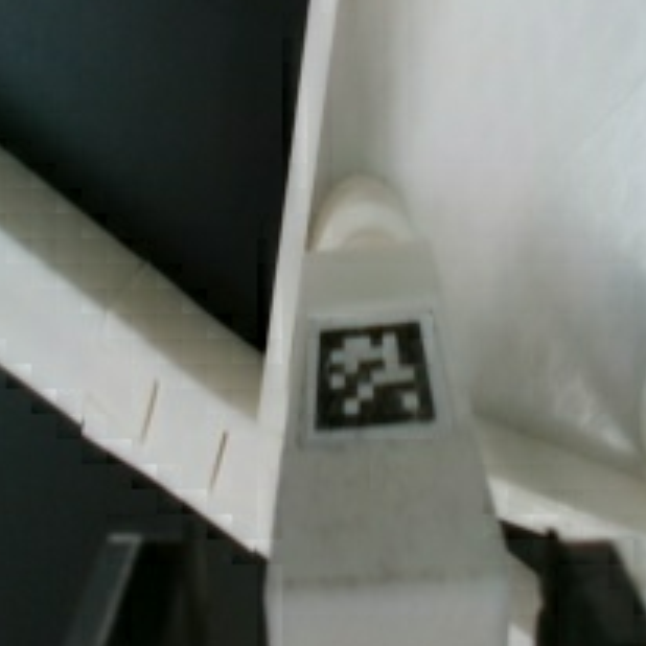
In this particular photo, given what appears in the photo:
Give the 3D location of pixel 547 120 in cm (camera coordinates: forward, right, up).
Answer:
(15.0, 6.9, 3.5)

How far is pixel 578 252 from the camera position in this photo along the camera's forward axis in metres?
0.157

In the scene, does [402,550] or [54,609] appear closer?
[402,550]

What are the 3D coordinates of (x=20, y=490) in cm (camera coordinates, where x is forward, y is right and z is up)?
(17.2, -10.2, -3.2)

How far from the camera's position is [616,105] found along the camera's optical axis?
0.490 ft

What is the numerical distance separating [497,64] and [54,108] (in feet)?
0.434

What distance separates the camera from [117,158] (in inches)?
6.01

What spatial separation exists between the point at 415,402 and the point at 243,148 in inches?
3.47

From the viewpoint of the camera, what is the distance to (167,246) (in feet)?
0.517

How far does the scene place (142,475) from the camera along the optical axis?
172mm

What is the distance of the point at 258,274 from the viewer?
16.0 cm

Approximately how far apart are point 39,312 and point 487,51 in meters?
0.131

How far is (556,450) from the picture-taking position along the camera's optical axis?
0.560ft

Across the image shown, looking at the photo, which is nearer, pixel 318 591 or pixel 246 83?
pixel 318 591

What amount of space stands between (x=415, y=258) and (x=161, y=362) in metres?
0.070

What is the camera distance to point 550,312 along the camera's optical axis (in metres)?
0.161

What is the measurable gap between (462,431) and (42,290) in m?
0.109

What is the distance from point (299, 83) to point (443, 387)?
8.4 centimetres

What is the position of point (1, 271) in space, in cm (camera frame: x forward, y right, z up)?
(12.9, -8.2, 0.7)

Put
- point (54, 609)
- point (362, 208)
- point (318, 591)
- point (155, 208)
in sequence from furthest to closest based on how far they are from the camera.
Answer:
point (54, 609)
point (155, 208)
point (362, 208)
point (318, 591)

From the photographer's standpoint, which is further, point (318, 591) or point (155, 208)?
point (155, 208)

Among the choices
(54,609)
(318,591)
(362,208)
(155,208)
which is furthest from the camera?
(54,609)

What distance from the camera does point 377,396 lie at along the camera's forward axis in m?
0.086
